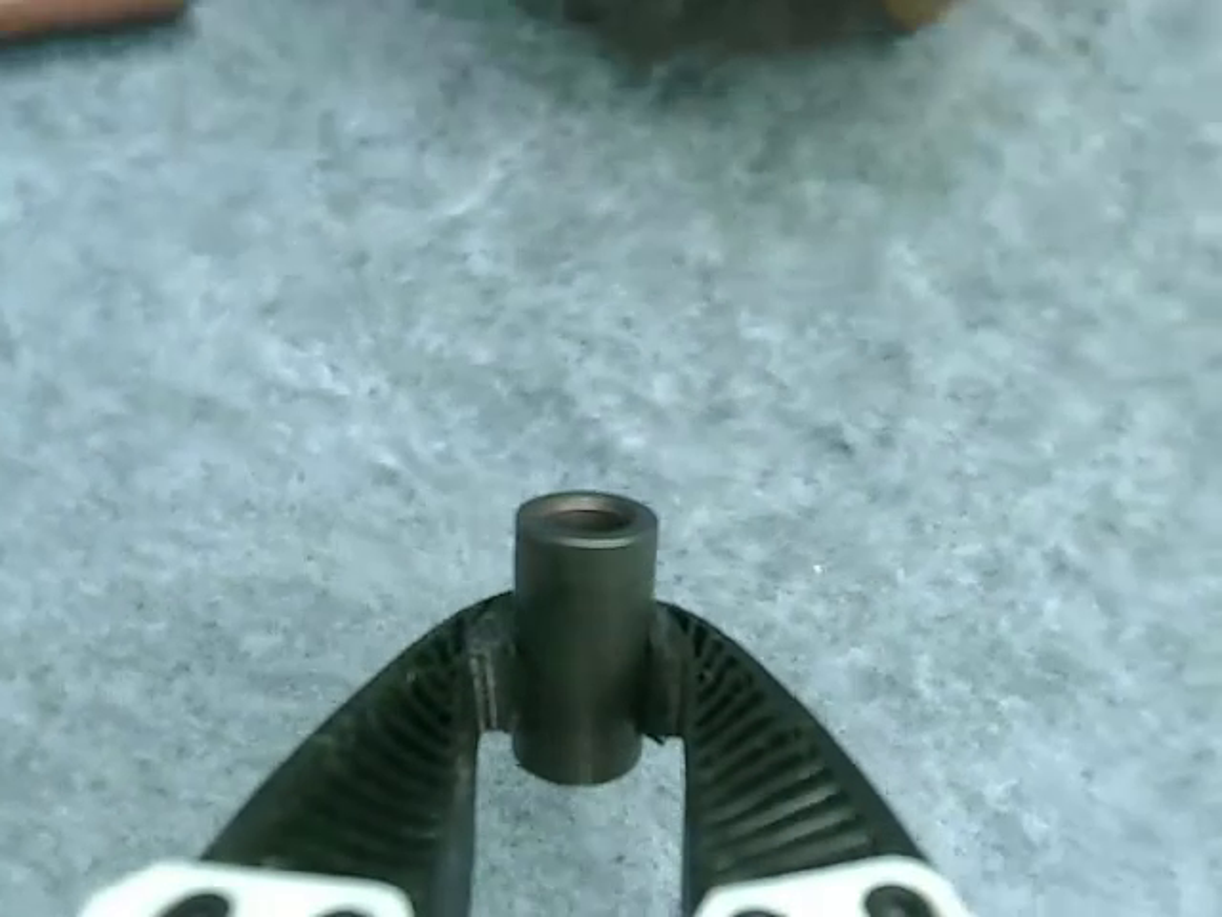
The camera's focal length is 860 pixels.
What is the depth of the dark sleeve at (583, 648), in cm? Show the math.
Real span ≈ 3.8 cm
Opposite edges: (581, 784), (586, 492)
Span in the image = sqrt((586 - 581)^2 + (784 - 492)^2) = 292 px
Distance from the camera = focal length * real span / span in the image = 860 * 3.8 / 292 = 11.2 cm
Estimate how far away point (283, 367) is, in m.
0.15
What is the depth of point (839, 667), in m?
0.15
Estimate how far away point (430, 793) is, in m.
0.09
